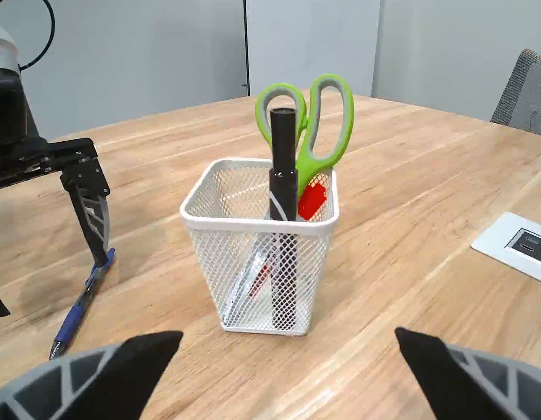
**Question:** Depth to the pen holder at (260,289), please. (Unit: m)
**Answer:** The range from the camera to the pen holder at (260,289) is 0.23 metres.

**Question:** Calculate the distance from the spot at pixel (291,46) to the pen holder at (260,289). (Unit: m)
**Answer:** Taking depth into account, the spot at pixel (291,46) and the pen holder at (260,289) are 2.30 metres apart.

**Question:** Is the spot at pixel (400,83) less than 7 metres from the camera? Yes or no?
**Answer:** yes

